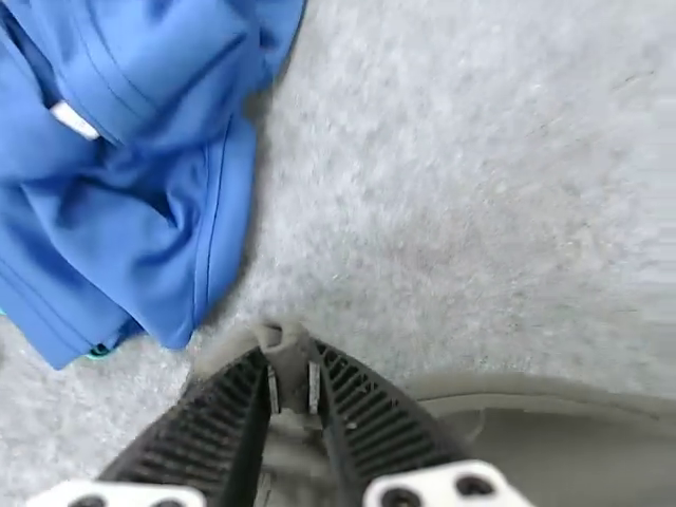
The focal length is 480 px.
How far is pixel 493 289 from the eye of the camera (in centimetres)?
26.7

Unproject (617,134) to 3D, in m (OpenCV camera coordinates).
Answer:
(0.160, -0.062, 0.265)

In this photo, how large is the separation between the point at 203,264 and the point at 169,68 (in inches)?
3.30

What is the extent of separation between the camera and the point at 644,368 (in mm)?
282

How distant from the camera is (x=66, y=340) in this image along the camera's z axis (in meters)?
0.218

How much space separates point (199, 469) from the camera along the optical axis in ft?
0.260

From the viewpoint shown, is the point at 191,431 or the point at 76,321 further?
the point at 76,321

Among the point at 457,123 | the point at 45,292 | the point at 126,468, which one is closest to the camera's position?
the point at 126,468

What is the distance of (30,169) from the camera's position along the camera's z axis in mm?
198

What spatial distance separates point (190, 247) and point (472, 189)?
0.492ft

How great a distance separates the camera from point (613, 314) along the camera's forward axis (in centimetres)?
27.6

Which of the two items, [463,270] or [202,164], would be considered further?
[463,270]

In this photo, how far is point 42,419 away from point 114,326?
0.077 m

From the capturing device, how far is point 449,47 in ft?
0.819

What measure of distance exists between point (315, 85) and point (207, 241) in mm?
97

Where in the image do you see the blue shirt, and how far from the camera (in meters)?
[116, 180], 0.212 meters

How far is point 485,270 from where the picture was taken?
26.5 centimetres

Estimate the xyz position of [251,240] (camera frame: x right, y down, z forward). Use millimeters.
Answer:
(-39, -4, 250)
